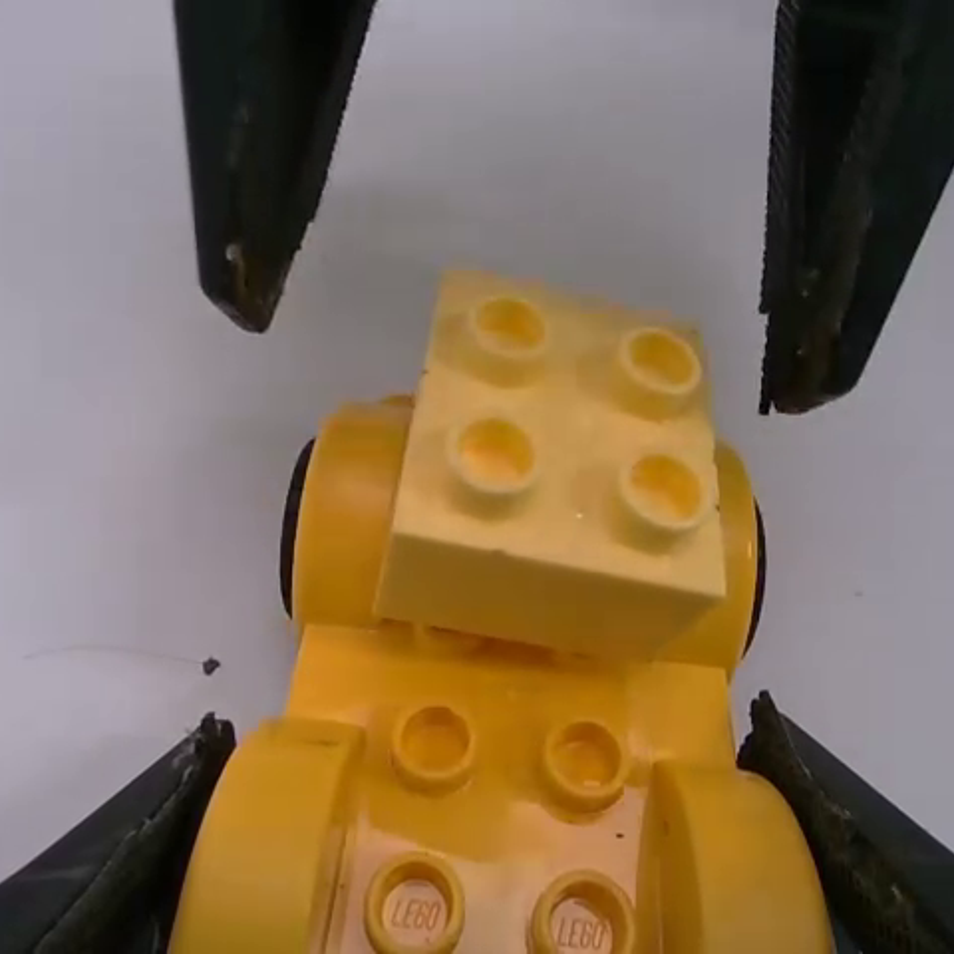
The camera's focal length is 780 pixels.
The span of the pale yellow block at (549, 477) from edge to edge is 32 millimetres.
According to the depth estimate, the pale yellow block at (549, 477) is 78 millimetres from the camera.
